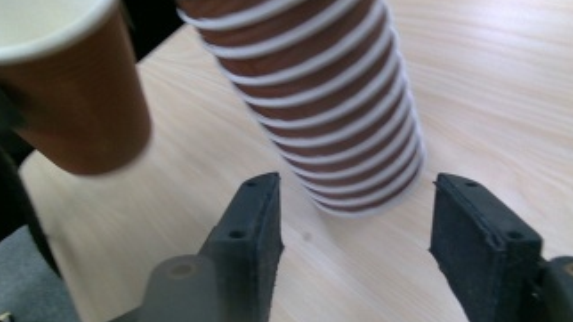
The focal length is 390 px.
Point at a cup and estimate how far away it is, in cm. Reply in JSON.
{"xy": [290, 24], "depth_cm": 14.5}
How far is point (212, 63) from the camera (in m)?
0.441
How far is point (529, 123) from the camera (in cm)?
24.4
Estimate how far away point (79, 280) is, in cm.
30.9
